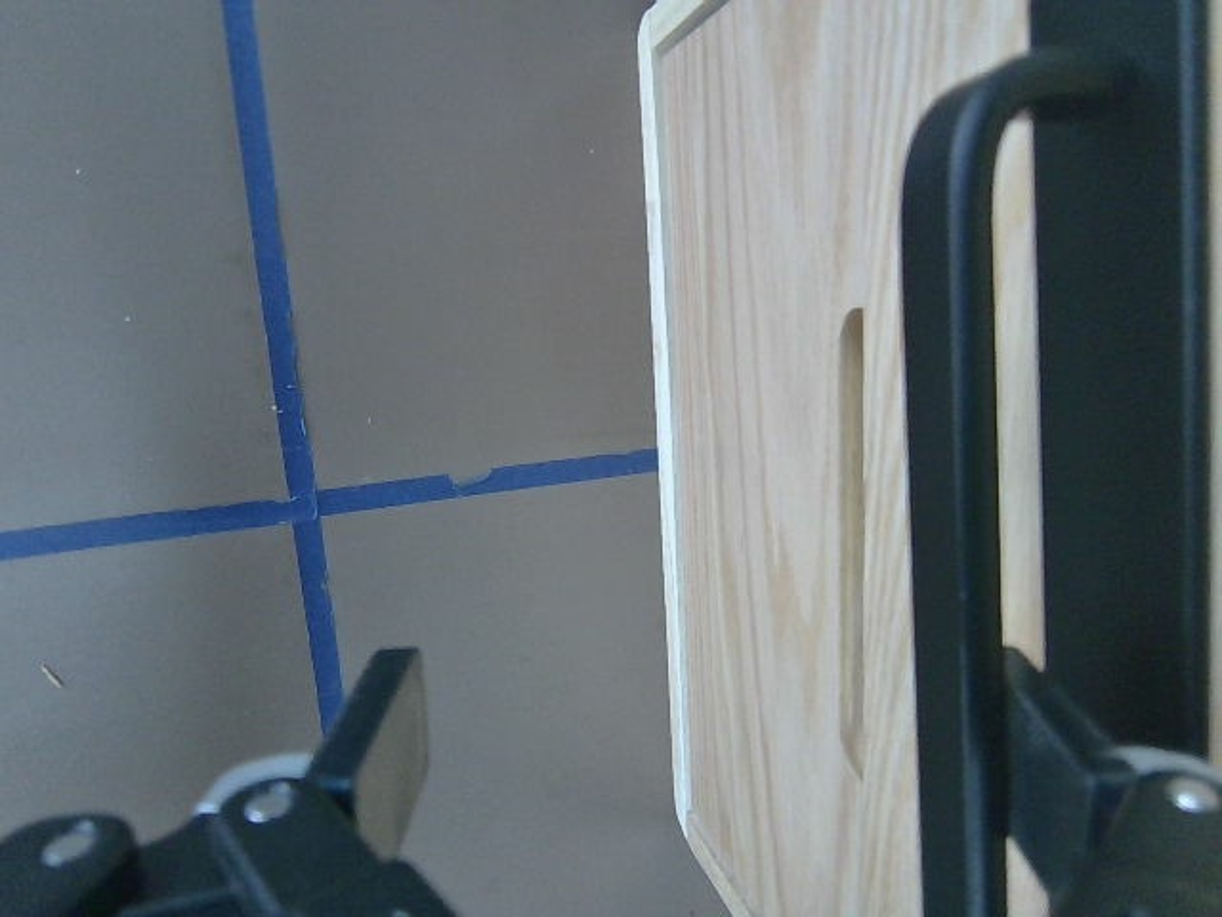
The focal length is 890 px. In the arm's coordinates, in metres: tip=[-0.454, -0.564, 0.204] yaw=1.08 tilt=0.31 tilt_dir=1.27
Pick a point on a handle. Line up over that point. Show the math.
Handle: pixel (1054, 81)
Going straight down, the gripper lands at: (509, 481)
Gap right in the image ≈ 0.044 m
Gap up in the image ≈ 0.095 m
Image right, in the arm's axes = (cos(yaw), sin(yaw)) = (cos(1.08), sin(1.08)) = (0.471, 0.882)
Image up, in the arm's axes = (-sin(yaw), cos(yaw)) = (-0.882, 0.471)
Move = gap right * image right + gap up * image up = 0.044 * (0.471, 0.882) + 0.095 * (-0.882, 0.471) = (-0.063, 0.084) m
New position = tip + move = (-0.454, -0.564) + (-0.063, 0.084) = (-0.517, -0.480) m
Distance to move = sqrt((-0.063)^2 + 0.084^2) = 0.105 m
Lined up already (within 0.02 m)? 0.105 >= 0.02, so no
